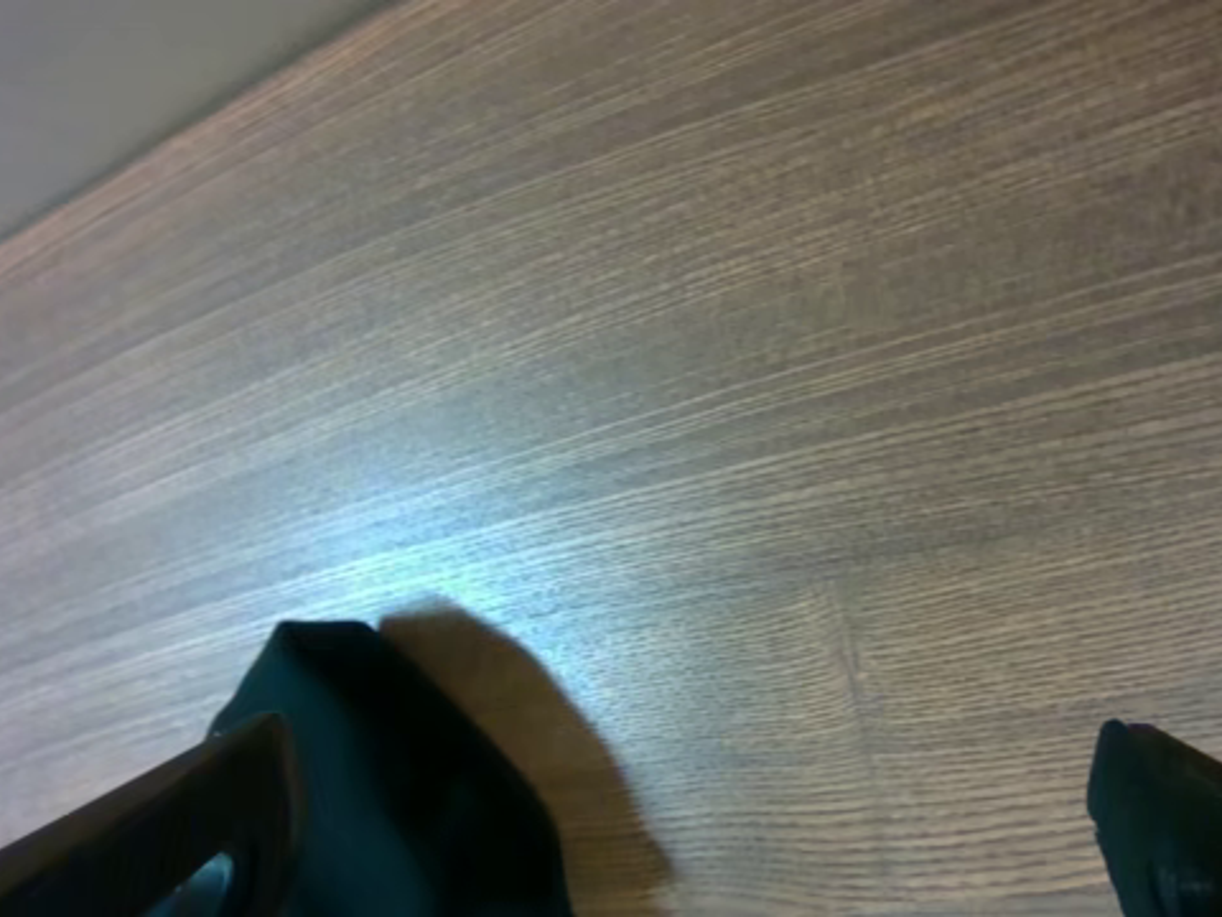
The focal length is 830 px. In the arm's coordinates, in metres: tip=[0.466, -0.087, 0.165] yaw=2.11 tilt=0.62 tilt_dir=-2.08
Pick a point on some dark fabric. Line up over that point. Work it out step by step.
Dark fabric: pixel (428, 836)
Where the gripper would land: (901, 622)
Offset right in the picture ≈ -0.156 m
Offset up in the picture ≈ -0.077 m
Picture right, in the arm's axes = (cos(yaw), sin(yaw)) = (cos(2.11), sin(2.11)) = (-0.513, 0.858)
Picture up, in the arm's axes = (-sin(yaw), cos(yaw)) = (-0.858, -0.513)
Move = offset right × picture right + offset up × picture up = -0.156 × (-0.513, 0.858) + (-0.077) × (-0.858, -0.513) = (0.146, -0.094) m
Target = tip + move = (0.466, -0.087) + (0.146, -0.094) = (0.612, -0.181) m
Distance to move = √(0.146² + (-0.094)²) = 0.174 m
Lined up before the move (within 0.02 m)? 0.174 ≥ 0.02, so no
